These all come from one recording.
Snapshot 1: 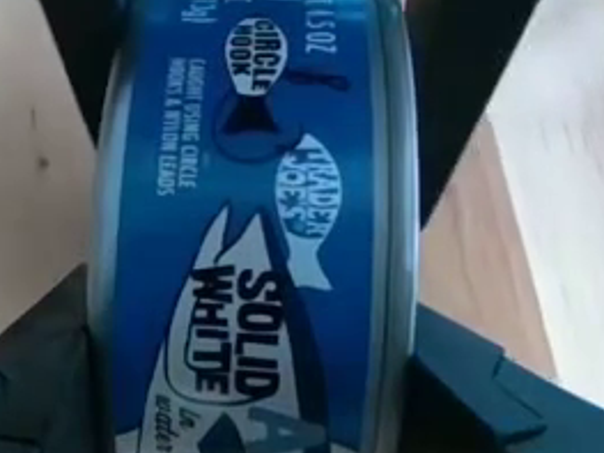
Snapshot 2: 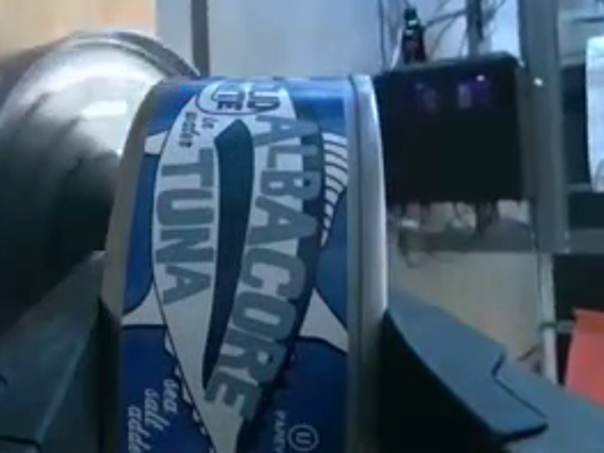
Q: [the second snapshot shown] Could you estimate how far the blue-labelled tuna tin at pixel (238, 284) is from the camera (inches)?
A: About 3.4 in
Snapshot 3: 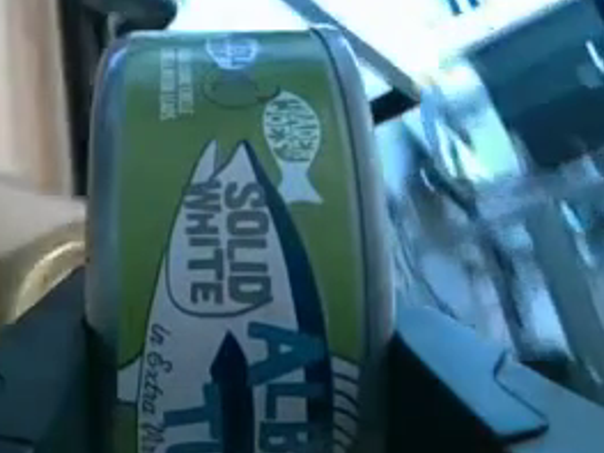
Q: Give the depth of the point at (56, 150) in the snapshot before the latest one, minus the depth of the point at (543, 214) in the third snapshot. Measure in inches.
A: -119.1 in
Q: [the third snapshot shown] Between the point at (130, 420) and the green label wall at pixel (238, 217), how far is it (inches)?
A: About 1.0 in
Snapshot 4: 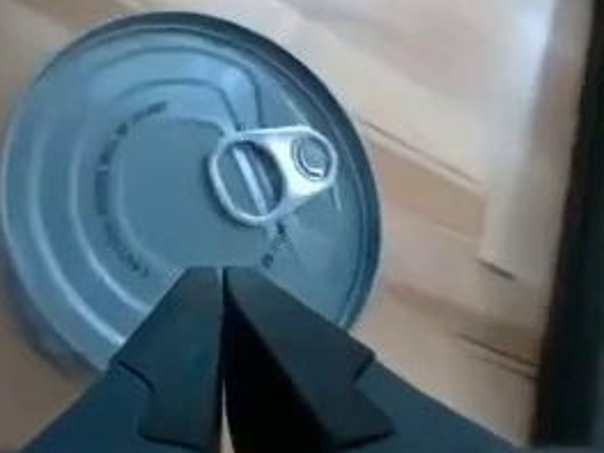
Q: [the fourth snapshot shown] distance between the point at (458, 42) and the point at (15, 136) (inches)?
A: About 6.3 in
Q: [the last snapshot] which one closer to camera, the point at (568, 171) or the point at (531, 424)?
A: The point at (531, 424)
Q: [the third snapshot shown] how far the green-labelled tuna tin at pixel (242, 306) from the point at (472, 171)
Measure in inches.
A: About 146.8 in
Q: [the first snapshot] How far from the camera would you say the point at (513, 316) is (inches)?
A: About 7.6 in
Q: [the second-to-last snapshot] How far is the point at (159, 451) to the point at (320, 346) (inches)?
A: About 0.8 in
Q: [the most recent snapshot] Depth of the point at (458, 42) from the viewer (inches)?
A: About 9.9 in
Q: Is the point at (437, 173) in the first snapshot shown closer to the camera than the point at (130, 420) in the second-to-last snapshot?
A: No
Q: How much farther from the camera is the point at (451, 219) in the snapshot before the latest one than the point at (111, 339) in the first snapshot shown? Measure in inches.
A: 135.4 in
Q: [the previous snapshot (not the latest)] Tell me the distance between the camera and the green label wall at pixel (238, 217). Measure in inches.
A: About 3.3 in
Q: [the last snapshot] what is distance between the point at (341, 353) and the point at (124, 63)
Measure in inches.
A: About 3.8 in
